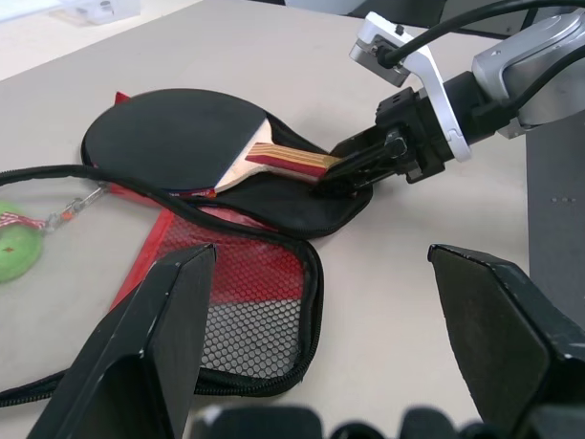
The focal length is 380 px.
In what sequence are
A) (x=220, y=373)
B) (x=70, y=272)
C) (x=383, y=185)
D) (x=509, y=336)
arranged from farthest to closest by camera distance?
1. (x=383, y=185)
2. (x=70, y=272)
3. (x=220, y=373)
4. (x=509, y=336)

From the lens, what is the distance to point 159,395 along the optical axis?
0.062 metres

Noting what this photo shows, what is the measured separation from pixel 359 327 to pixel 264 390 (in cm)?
7.0

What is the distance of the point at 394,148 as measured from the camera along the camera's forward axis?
0.824 feet

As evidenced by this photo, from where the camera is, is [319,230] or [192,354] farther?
[319,230]

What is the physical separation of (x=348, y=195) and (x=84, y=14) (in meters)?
0.653

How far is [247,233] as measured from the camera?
0.266m

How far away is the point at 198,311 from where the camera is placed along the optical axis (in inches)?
3.37

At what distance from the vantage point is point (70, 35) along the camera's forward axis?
1.936 ft

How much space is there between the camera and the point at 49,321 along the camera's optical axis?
8.82 inches

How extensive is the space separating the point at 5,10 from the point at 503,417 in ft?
2.788

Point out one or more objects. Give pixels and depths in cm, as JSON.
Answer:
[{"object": "table tennis paddle", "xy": [193, 137], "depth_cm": 35.9}]

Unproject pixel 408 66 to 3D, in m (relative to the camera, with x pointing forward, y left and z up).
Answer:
(0.241, -0.074, 0.098)

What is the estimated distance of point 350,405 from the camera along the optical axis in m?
0.192

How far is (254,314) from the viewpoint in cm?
22.5

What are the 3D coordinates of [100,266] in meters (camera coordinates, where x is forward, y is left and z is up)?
(0.253, 0.130, -0.032)

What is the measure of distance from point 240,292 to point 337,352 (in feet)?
0.228

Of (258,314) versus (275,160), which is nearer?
(258,314)
